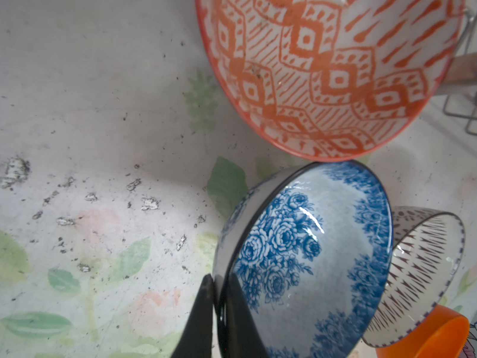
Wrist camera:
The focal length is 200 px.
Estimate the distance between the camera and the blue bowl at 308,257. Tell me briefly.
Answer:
Estimated at 14.8 cm.
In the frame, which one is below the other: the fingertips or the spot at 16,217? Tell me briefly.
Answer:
In the frame, the fingertips are below the spot at 16,217.
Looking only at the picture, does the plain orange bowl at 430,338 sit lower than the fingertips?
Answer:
Yes.
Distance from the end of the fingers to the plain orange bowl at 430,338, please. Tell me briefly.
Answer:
It measures 26.2 cm.
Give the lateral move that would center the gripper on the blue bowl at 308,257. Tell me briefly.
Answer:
6.6 cm to the right.
